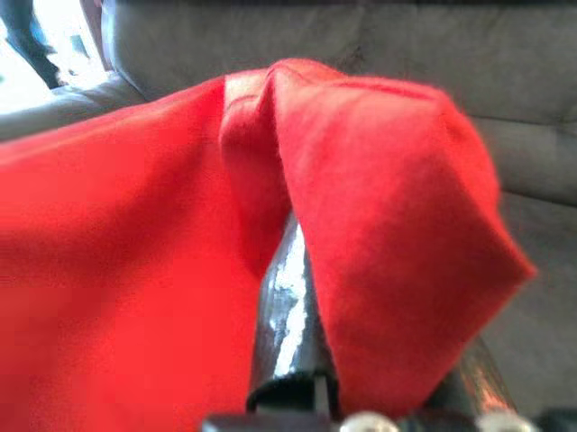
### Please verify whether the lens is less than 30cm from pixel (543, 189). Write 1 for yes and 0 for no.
0

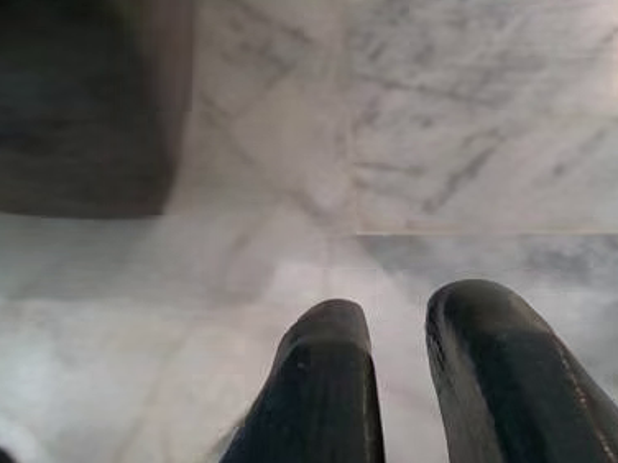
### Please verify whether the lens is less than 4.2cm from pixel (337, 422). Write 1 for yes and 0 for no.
0

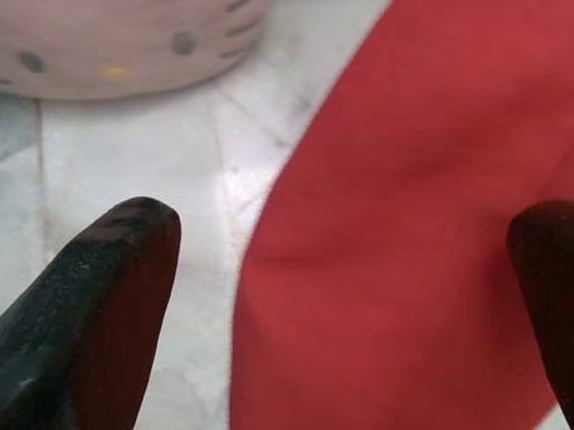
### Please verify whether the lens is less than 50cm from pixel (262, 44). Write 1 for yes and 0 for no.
0

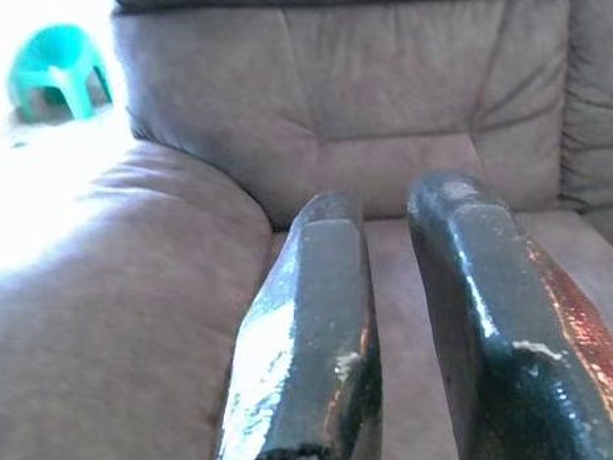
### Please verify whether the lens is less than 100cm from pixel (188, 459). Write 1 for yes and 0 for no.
1

